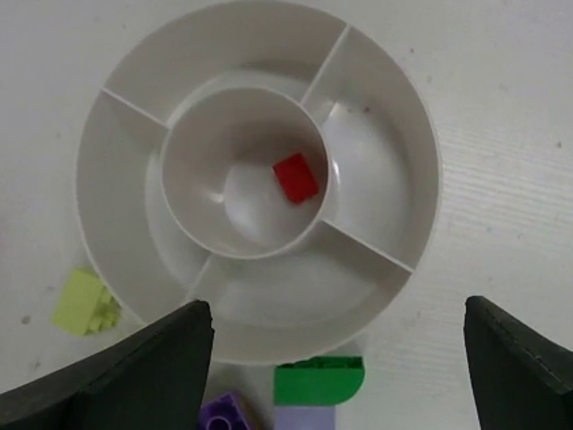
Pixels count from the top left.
Question: The tiny red brick located at (297, 182) stays put; if you carried the yellow-green lego located at (87, 311) there, would you move it right or left across the image?
Answer: right

Question: Taking the yellow-green lego located at (87, 311) as the starting point, is the tiny red brick located at (297, 182) up or down in the frame?
Answer: up

